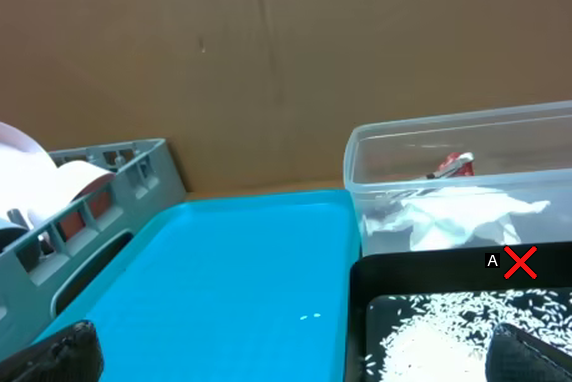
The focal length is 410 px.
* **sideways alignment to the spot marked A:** 19.1 cm to the right.
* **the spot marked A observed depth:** 33.9 cm.
